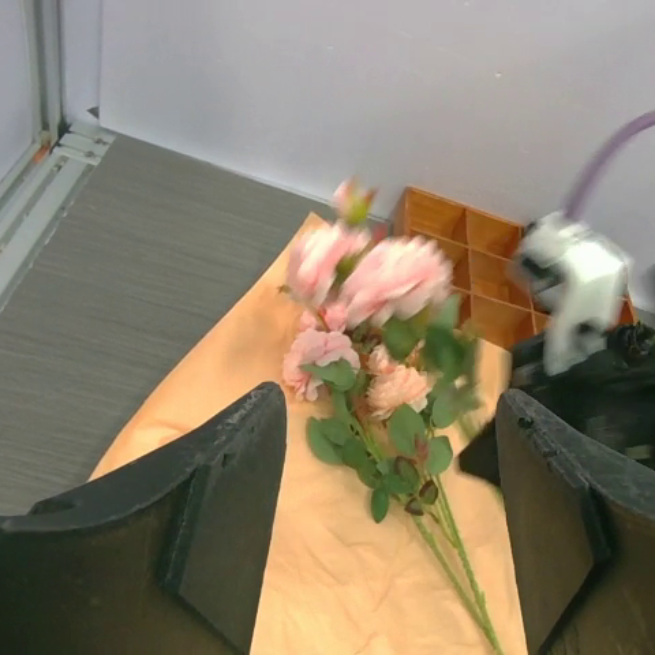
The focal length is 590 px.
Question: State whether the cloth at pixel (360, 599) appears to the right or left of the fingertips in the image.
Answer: left

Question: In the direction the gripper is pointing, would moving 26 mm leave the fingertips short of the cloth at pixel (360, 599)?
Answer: yes

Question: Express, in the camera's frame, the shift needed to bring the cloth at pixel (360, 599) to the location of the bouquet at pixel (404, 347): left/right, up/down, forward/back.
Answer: 35 mm right, 204 mm up, 48 mm back

